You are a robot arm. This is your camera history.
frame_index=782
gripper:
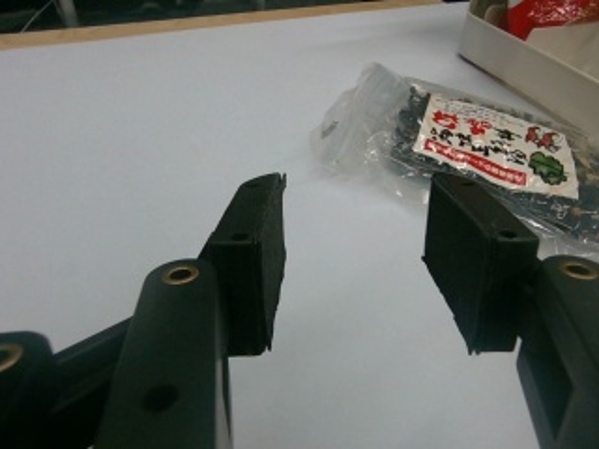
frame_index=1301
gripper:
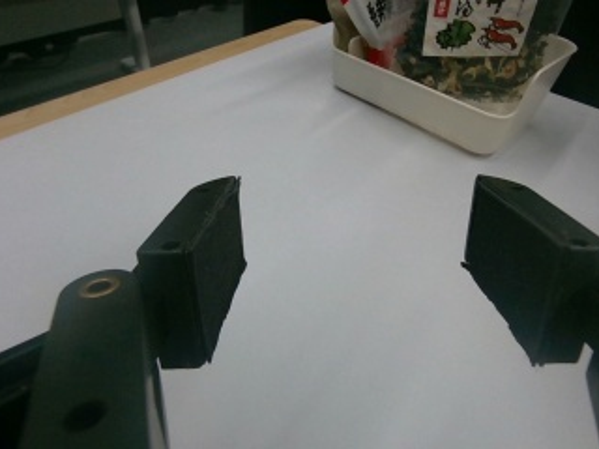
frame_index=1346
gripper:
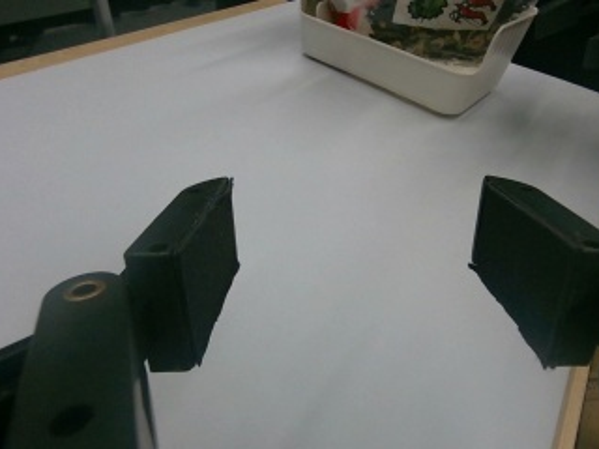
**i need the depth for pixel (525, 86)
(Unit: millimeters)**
About 484 millimeters

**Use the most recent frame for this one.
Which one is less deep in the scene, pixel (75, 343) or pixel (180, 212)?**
Pixel (75, 343)

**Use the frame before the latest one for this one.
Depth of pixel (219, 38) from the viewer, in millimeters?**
About 2279 millimeters

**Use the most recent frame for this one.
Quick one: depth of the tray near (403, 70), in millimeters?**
About 404 millimeters

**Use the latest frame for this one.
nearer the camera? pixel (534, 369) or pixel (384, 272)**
Pixel (534, 369)

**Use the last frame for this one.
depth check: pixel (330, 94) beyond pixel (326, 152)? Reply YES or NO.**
YES

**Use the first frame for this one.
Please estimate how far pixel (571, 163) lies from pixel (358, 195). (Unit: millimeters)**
About 169 millimeters

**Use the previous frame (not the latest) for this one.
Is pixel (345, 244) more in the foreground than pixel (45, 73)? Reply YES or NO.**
YES

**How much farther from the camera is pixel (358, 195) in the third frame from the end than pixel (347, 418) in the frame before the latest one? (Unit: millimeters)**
66 millimeters

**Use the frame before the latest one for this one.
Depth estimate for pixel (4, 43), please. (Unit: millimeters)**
About 1512 millimeters

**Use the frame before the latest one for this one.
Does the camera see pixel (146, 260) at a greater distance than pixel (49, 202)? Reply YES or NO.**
NO

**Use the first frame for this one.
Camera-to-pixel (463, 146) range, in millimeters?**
About 302 millimeters

